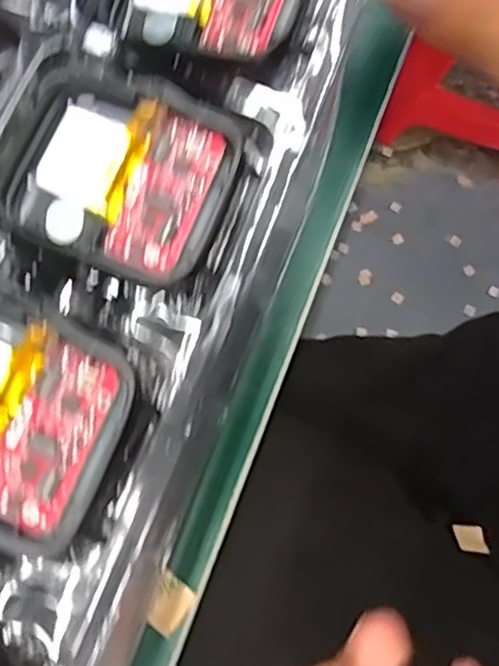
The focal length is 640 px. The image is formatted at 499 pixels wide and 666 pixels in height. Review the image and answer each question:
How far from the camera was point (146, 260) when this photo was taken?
0.387ft

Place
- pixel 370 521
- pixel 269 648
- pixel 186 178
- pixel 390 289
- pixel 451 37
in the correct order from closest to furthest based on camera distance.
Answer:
pixel 186 178
pixel 451 37
pixel 269 648
pixel 370 521
pixel 390 289

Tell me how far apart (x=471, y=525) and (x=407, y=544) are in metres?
0.044

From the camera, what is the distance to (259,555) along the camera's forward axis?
1.146 ft

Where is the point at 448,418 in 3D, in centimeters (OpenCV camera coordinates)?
(10.6, 4.4, 36.9)

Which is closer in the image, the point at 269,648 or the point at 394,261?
the point at 269,648

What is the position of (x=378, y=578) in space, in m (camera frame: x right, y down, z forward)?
(0.064, 0.124, 0.353)

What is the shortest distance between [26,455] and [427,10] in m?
0.177

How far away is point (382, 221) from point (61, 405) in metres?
0.953

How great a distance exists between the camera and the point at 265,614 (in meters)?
0.335

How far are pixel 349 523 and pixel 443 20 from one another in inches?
10.13

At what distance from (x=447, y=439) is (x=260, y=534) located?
114 millimetres

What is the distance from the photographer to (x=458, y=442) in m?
0.367

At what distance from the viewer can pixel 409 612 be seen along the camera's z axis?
13.68 inches

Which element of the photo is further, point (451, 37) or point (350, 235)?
point (350, 235)

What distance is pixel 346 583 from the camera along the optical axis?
0.349 metres

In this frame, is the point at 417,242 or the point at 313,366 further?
the point at 417,242

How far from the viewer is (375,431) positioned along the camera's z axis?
374 millimetres

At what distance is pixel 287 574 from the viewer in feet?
1.140

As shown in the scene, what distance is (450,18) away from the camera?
197 mm

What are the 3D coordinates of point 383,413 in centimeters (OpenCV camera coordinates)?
(7.3, 4.3, 37.4)

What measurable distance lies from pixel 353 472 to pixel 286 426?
0.043 m

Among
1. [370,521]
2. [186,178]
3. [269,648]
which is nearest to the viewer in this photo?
[186,178]
